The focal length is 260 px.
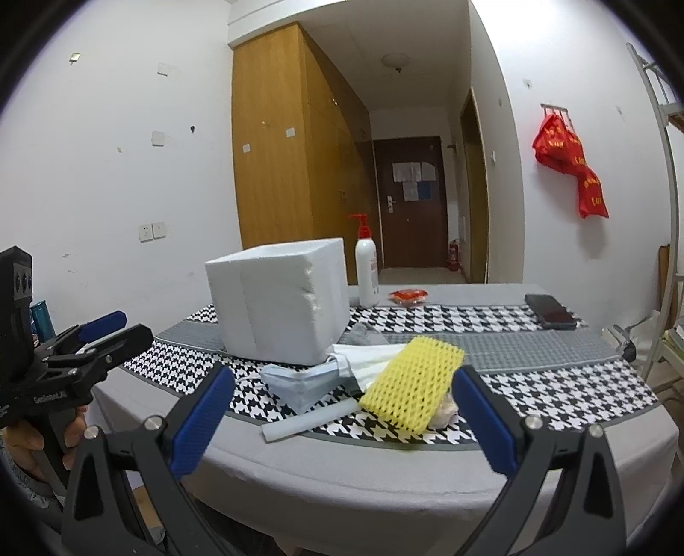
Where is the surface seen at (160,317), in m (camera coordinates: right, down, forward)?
(-0.936, 0.135, 1.110)

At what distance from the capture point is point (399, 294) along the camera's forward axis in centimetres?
55.4

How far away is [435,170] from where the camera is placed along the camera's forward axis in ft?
11.064

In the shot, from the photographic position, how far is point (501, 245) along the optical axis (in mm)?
1562

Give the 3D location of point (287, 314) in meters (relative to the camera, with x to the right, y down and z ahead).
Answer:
(-0.071, 0.030, 0.337)

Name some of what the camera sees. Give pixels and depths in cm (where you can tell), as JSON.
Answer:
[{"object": "white foam stick", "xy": [310, 421], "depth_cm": 24.1}, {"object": "yellow foam net", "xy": [413, 383]}, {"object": "blue face mask", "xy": [302, 381], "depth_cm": 24.6}, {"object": "grey cloth", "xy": [364, 334], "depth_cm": 40.3}, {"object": "white foam box", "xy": [278, 306], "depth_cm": 33.7}, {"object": "black phone", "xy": [549, 310], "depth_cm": 38.7}]

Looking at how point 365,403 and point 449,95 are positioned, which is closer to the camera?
point 365,403

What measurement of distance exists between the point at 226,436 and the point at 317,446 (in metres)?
0.100

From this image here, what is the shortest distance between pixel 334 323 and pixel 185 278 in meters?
1.245

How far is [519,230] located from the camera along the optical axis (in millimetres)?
1209

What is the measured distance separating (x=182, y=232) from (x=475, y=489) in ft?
5.121

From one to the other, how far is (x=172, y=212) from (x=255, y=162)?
0.681 meters

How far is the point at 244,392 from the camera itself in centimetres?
30.5

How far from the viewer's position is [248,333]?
0.365 m

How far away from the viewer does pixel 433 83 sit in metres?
2.257

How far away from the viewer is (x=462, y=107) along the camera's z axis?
2.028 m

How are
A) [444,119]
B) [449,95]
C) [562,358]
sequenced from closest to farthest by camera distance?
[562,358], [449,95], [444,119]

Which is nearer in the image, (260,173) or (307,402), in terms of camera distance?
(307,402)
